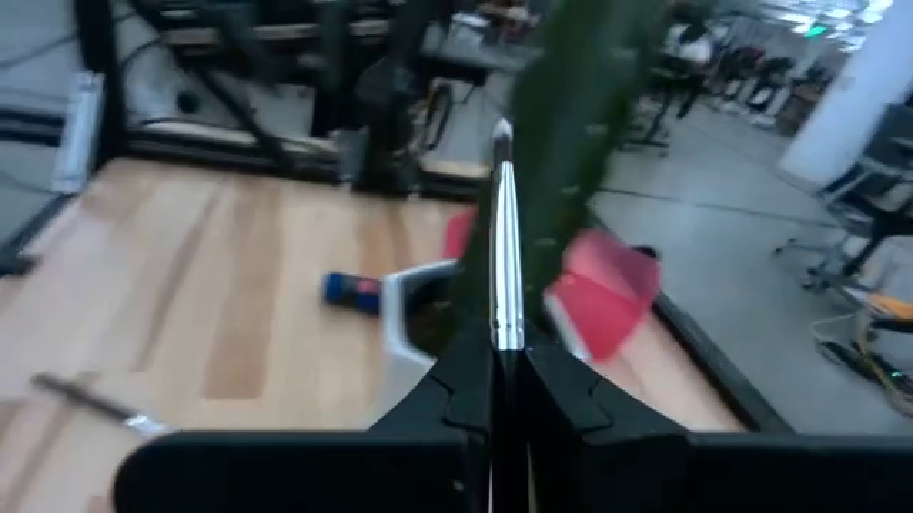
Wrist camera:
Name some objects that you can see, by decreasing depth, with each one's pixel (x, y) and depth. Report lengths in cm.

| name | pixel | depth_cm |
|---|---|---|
| black office chair | [674, 77] | 482.6 |
| black office chair | [850, 200] | 304.1 |
| red cloth | [605, 288] | 67.2 |
| blue marker | [341, 289] | 48.4 |
| black brush | [74, 392] | 34.1 |
| white pot | [405, 364] | 27.3 |
| green cactus | [574, 104] | 22.1 |

